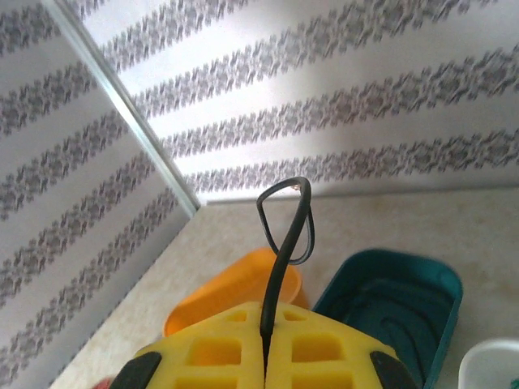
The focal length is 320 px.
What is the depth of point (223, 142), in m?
0.823
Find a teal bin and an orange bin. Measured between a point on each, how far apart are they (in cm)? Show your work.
Teal bin: at (399, 297), depth ≈ 47.2 cm
Orange bin: at (240, 284), depth ≈ 61.6 cm
Gap in the image plane ≈ 24.6 cm
Depth gap = 61.6 − 47.2 = 14.4 cm
Total distance = √(gap in the image plane² + depth gap²) = √(24.6² + 14.4²) = 28.5 cm
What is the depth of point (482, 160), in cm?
56.0
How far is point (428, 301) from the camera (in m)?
0.448
